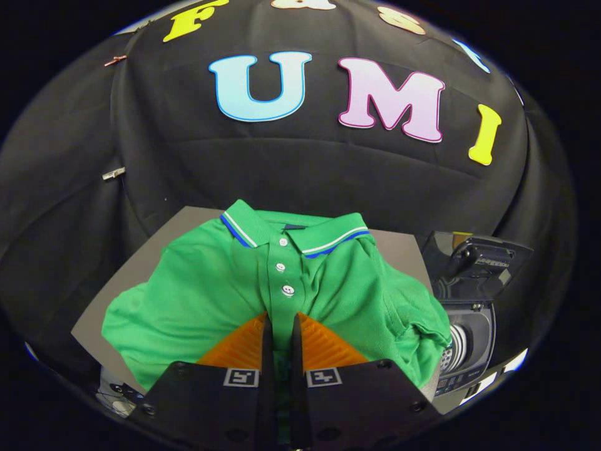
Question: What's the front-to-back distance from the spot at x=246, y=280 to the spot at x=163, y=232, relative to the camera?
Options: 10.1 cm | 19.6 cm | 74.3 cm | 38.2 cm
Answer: 10.1 cm

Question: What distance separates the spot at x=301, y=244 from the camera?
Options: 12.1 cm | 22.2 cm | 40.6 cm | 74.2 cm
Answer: 22.2 cm

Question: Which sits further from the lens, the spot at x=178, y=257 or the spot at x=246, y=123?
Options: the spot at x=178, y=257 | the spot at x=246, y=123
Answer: the spot at x=246, y=123

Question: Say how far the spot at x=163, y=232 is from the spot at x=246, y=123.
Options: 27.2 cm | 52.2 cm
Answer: 52.2 cm

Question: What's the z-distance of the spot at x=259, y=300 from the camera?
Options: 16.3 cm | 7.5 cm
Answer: 16.3 cm

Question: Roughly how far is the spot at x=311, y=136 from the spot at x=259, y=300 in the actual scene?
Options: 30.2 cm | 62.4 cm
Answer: 62.4 cm

